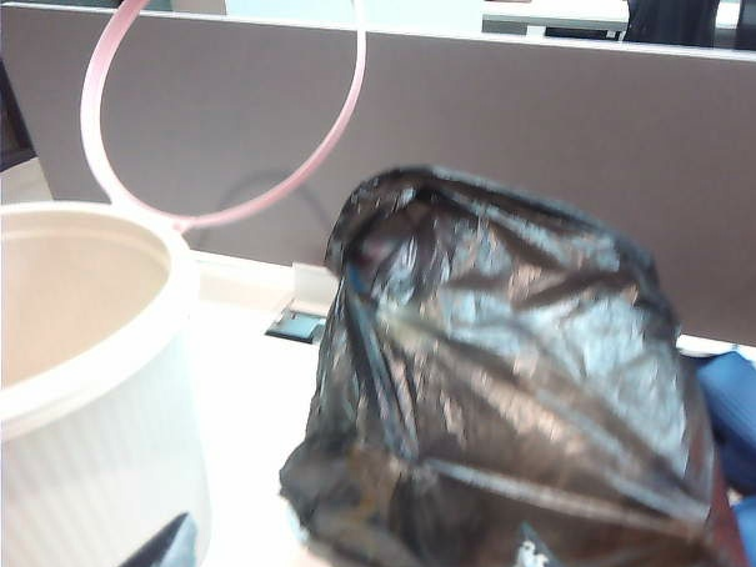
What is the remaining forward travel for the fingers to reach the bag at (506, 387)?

Close to 236 millimetres.

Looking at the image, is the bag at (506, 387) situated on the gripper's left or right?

Right, that's it.

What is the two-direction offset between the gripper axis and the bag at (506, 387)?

You'd move 71 millimetres to the right and 172 millimetres down.

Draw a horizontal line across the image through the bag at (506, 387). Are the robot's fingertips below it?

Yes.

